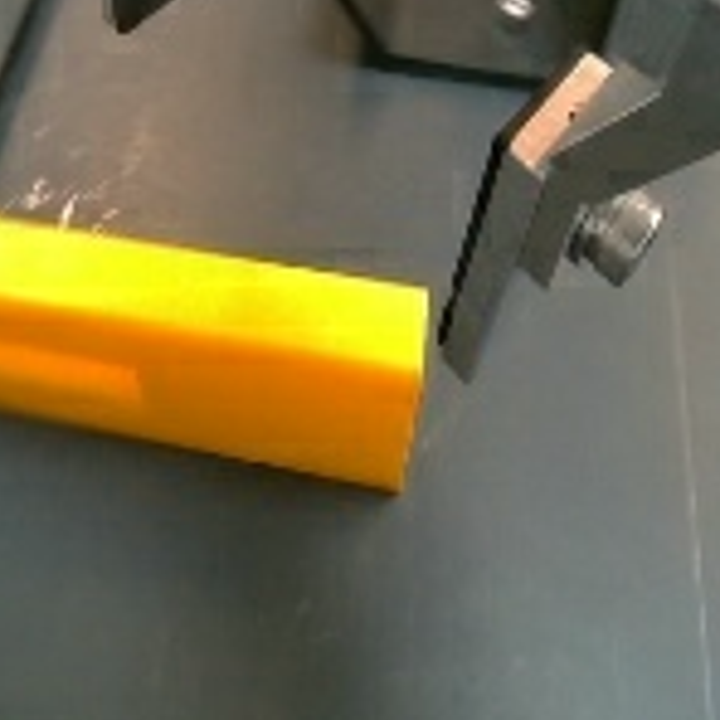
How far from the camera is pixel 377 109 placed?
0.290 metres

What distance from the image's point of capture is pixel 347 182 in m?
0.276

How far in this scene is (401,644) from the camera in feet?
0.703

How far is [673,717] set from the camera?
0.213 meters

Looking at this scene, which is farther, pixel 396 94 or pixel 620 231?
pixel 396 94

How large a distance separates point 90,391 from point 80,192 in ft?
0.264

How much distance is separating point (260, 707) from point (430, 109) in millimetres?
174

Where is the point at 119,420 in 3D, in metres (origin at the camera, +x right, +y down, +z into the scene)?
(-0.072, 0.014, 0.223)

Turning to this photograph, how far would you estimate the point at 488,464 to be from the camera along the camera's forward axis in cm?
23.7

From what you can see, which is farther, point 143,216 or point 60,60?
point 60,60

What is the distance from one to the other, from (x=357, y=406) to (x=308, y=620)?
0.050m

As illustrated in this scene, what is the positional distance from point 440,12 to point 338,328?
0.506ft

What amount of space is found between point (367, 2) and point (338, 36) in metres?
0.023

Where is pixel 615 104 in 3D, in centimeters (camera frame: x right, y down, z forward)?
(2.9, -2.2, 9.2)

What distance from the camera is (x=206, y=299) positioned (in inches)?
7.47

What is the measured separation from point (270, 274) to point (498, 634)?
0.096 metres

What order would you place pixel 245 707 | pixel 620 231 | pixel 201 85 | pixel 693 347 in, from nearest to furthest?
pixel 620 231 < pixel 245 707 < pixel 693 347 < pixel 201 85

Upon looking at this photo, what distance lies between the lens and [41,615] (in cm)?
20.8

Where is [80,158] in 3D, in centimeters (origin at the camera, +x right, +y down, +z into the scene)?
(-10.5, -5.7, 27.3)

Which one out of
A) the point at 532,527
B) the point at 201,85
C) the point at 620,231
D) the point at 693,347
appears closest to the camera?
the point at 620,231

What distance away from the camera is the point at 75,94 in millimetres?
285

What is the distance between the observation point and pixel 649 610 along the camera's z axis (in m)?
0.224

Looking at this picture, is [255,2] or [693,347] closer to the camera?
[693,347]
